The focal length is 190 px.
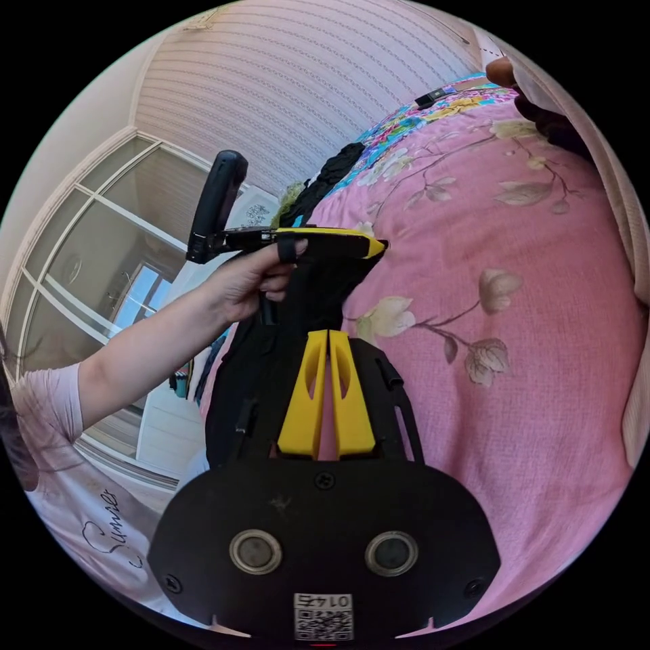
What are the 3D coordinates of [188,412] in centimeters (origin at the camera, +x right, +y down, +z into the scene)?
(-118.3, 68.2, 130.0)

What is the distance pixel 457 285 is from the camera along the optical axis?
0.374ft

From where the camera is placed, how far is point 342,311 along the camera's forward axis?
20.9 cm

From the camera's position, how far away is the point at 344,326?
19.3 cm

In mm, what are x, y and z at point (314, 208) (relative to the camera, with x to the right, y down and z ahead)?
(-44, -471, 637)

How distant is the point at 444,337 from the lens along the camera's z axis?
107 mm

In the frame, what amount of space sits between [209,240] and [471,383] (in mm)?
241

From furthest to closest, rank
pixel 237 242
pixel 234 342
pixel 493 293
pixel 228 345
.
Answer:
pixel 228 345, pixel 234 342, pixel 237 242, pixel 493 293

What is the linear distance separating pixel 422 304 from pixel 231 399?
0.45 meters

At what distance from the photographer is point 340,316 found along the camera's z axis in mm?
208

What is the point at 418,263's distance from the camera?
15.2 centimetres

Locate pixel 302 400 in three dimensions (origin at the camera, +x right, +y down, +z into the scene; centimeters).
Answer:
(-1.0, 2.8, 7.4)

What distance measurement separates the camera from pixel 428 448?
8.4cm

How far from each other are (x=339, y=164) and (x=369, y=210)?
681mm

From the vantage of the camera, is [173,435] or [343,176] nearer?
[343,176]

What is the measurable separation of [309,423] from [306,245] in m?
0.16

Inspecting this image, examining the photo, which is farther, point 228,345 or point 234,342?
point 228,345

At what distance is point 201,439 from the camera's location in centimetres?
131.2

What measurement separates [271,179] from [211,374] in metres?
2.05

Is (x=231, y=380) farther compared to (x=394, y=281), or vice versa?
(x=231, y=380)

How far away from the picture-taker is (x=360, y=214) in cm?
29.6

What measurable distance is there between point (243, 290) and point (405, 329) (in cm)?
15.9

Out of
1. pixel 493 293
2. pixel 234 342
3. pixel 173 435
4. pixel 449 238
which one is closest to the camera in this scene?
pixel 493 293
